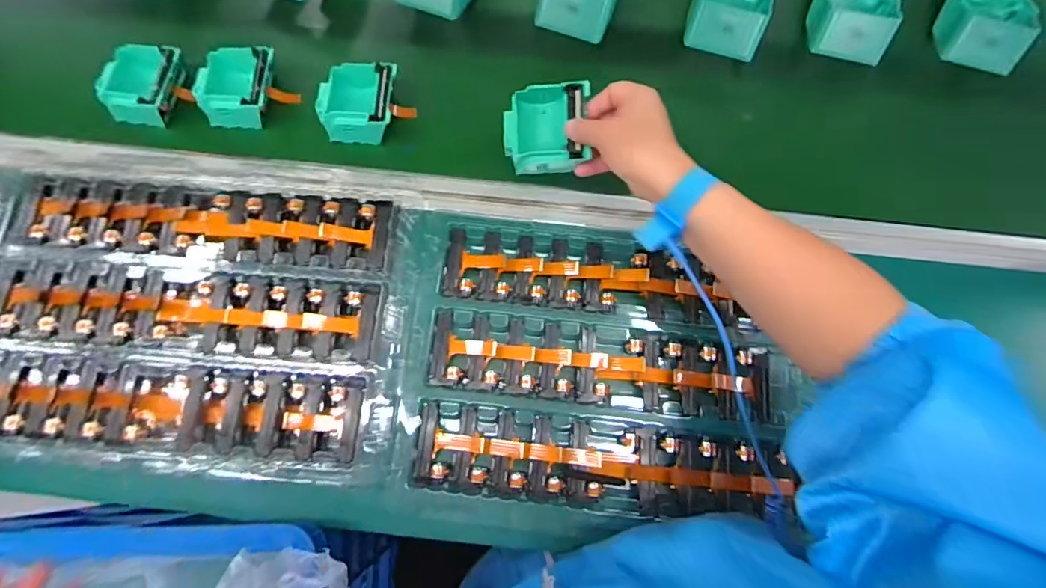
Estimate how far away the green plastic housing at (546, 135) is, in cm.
45.6
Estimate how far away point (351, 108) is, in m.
0.47
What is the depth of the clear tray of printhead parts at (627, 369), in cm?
41.8
